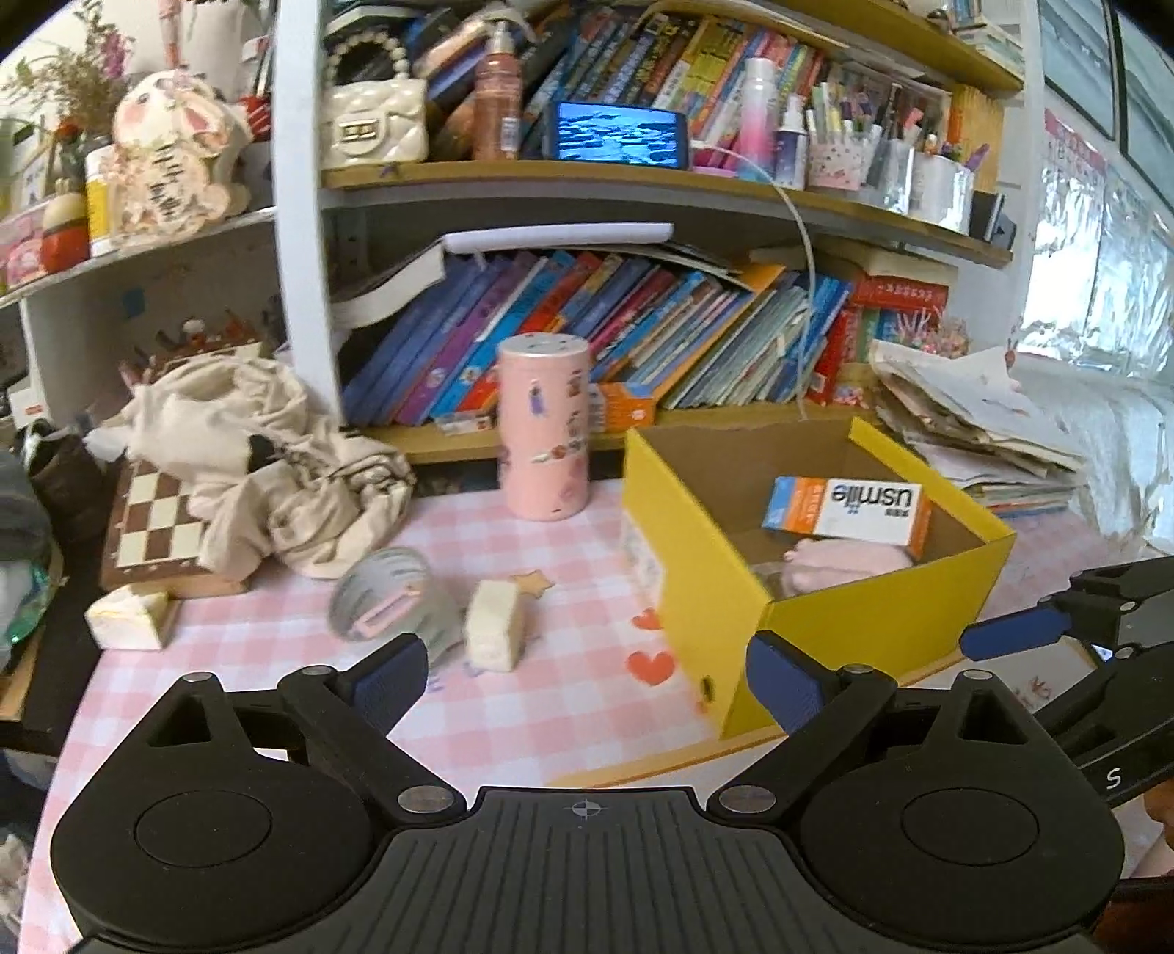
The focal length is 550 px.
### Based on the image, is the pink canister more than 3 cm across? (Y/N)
Y

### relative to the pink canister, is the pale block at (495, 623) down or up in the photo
down

